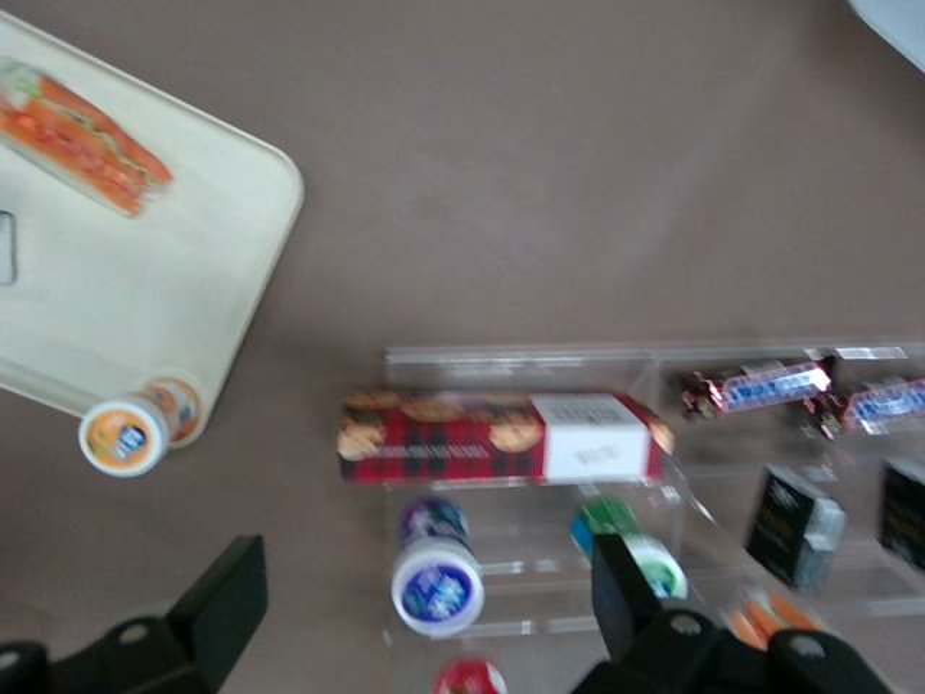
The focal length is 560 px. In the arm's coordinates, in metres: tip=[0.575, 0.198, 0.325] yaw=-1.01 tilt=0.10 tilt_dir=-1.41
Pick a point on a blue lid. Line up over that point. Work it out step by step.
Blue lid: pixel (437, 586)
Spot straight below the gripper: (423, 346)
Gap right in the image: about 0.002 m
Gap up in the image: about -0.118 m
Image right, in the arm's axes = (cos(yaw), sin(yaw)) = (cos(-1.01), sin(-1.01)) = (0.532, -0.847)
Image up, in the arm's axes = (-sin(yaw), cos(yaw)) = (0.847, 0.532)
Move = gap right * image right + gap up * image up = 0.002 * (0.532, -0.847) + (-0.118) * (0.847, 0.532) = (-0.099, -0.064) m
New position = tip + move = (0.575, 0.198) + (-0.099, -0.064) = (0.476, 0.134) m
Distance to move = sqrt((-0.099)^2 + (-0.064)^2) = 0.118 m
Lined up to begin with (within 0.02 m)? 0.118 >= 0.02, so no
